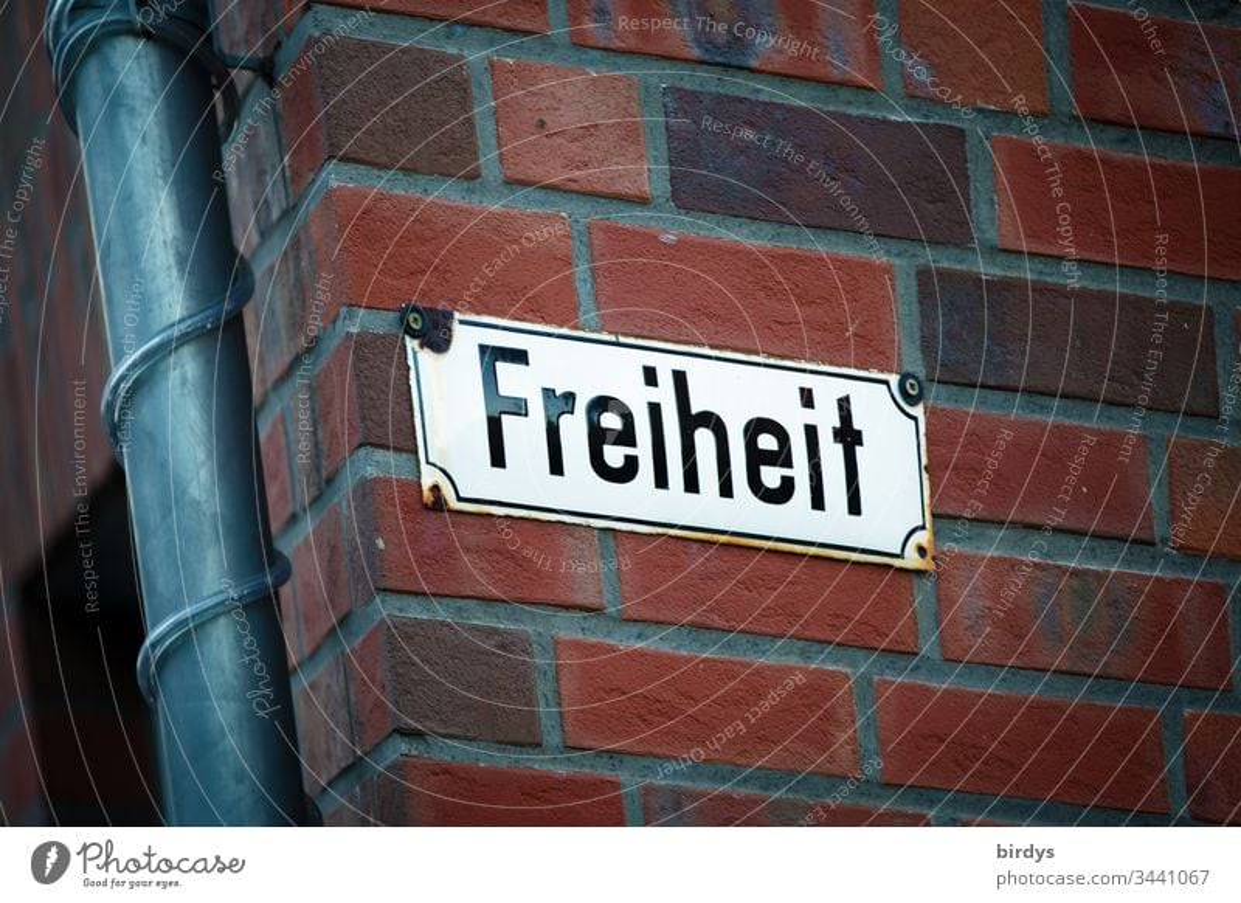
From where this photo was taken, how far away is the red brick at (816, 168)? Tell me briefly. Relative to the camera, the red brick at (816, 168) sits at a depth of 2.18 m.
